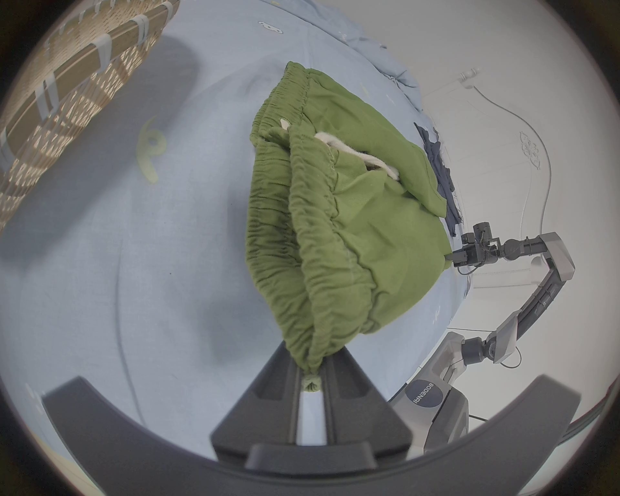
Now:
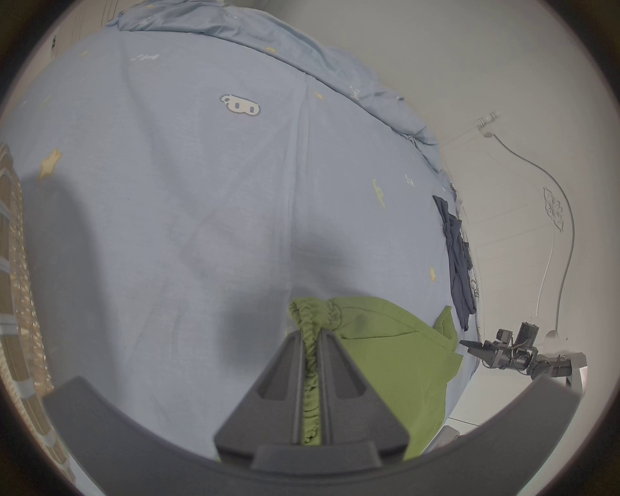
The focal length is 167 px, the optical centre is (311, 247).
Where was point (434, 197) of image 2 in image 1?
[415, 124]
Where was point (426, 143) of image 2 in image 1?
[408, 85]
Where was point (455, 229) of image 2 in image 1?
[435, 149]
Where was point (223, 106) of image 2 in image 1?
[260, 26]
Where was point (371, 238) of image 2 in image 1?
hidden
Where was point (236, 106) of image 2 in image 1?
[268, 27]
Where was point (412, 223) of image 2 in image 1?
[394, 122]
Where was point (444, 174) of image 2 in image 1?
[427, 118]
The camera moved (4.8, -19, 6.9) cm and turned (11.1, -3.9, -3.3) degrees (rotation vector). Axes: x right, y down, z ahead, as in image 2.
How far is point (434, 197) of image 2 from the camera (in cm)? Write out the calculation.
In image 1: (415, 124)
Lens distortion: too large to triangulate
Estimated depth ~ 48.9 cm
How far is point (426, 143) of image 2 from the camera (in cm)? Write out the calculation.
In image 1: (408, 85)
Lens distortion: too large to triangulate
Estimated depth ~ 57.3 cm
